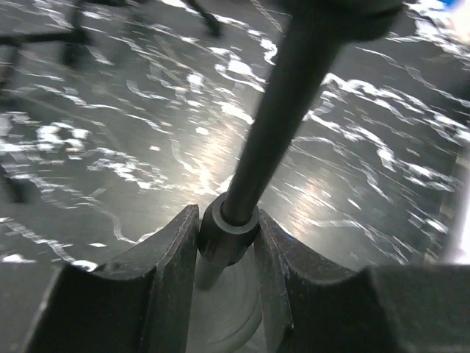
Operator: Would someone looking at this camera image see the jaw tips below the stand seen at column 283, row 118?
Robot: Yes.
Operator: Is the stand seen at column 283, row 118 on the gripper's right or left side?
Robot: Right.
